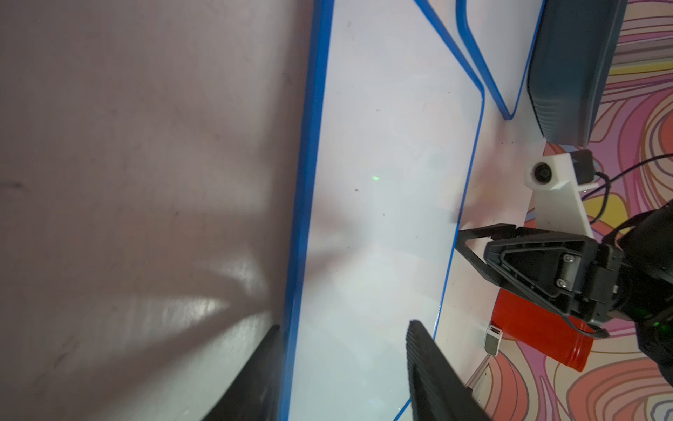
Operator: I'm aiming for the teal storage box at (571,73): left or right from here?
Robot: Right, that's it.
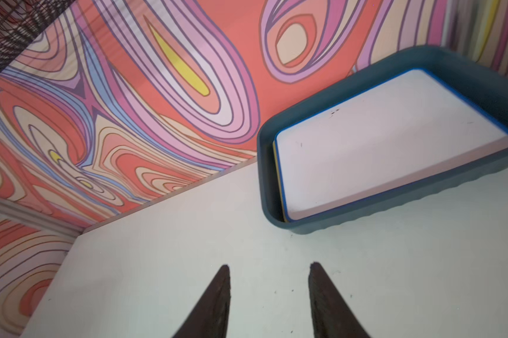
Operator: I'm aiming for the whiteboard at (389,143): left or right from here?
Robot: Right, that's it.
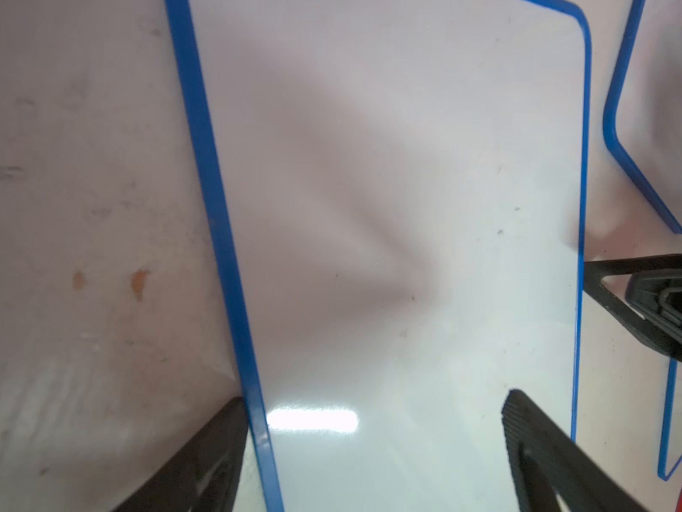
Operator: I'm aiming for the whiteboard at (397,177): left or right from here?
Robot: Right, that's it.
